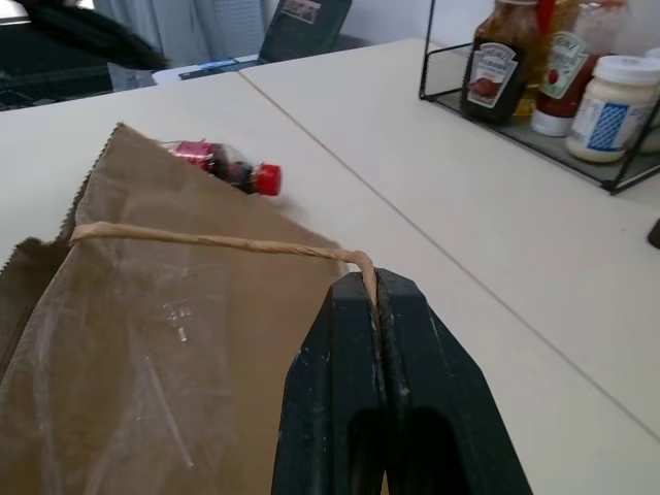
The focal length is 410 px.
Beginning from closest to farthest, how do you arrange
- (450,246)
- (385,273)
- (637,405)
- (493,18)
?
1. (385,273)
2. (637,405)
3. (450,246)
4. (493,18)

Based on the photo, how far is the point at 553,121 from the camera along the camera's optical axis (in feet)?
1.576

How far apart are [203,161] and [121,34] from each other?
12.6 cm

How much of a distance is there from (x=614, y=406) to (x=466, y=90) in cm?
40.5

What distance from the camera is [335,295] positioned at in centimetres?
7.8

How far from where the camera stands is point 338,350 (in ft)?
0.214

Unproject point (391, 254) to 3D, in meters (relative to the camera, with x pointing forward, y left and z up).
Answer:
(0.334, -0.052, -0.005)

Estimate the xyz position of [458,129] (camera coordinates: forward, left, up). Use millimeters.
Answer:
(512, -165, 149)

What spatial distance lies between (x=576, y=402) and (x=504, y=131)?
14.18 inches

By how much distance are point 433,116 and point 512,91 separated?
3.92 inches

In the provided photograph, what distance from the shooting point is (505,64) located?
467 mm

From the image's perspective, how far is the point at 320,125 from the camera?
0.525 metres

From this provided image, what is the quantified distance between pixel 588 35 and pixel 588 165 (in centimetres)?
13.3

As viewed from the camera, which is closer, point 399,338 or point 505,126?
point 399,338

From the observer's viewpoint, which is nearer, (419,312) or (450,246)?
(419,312)

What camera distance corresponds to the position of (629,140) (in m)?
0.418

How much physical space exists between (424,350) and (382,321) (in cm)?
1.1

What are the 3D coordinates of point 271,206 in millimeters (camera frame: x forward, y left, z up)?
(386, 52, 39)

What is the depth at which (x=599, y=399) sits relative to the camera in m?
0.239

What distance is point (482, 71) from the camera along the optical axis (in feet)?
1.605

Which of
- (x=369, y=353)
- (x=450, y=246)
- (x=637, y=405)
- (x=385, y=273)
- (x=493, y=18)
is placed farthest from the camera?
(x=493, y=18)

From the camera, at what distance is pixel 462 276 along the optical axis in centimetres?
31.4

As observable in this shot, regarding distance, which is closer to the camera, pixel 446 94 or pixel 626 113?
pixel 626 113
